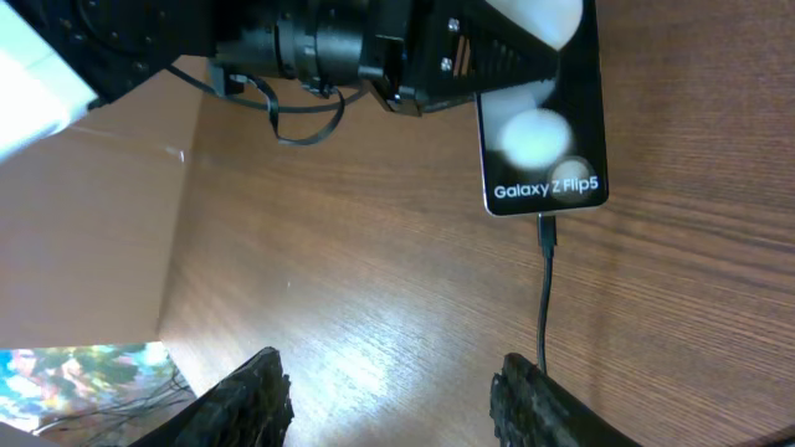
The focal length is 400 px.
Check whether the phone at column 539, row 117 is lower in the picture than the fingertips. No.
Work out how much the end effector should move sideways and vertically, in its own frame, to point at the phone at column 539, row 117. 8.4cm right, 2.9cm up.
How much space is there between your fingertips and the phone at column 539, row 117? 19.0cm.
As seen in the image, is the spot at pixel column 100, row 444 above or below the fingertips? Below.
